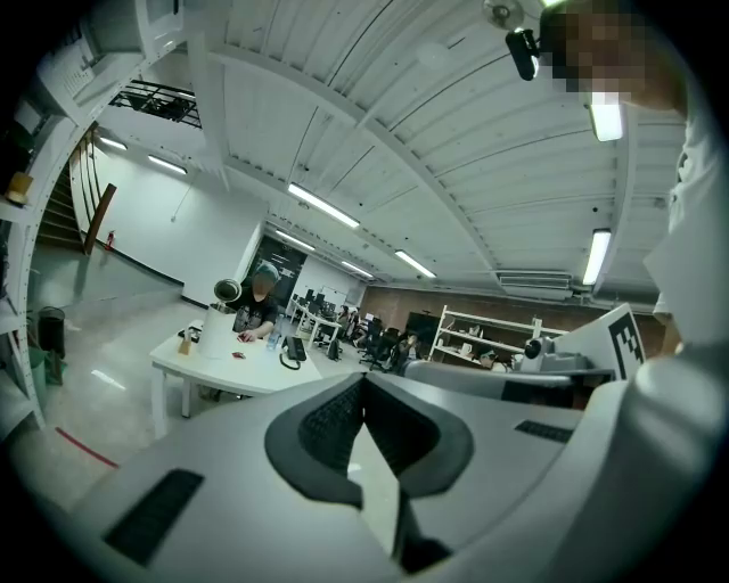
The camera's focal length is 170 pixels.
### Estimate how far from the lens pixel (383, 352) is. I need it in feet.
13

### how far is it pixel (333, 182) to pixel (329, 277)
I need it in feet.
10

### Along the camera's optical axis, how much farther is pixel (329, 277) than pixel (507, 304) (feet)?
6

### How far away from the viewer does pixel (253, 188) sit (feet)?
10

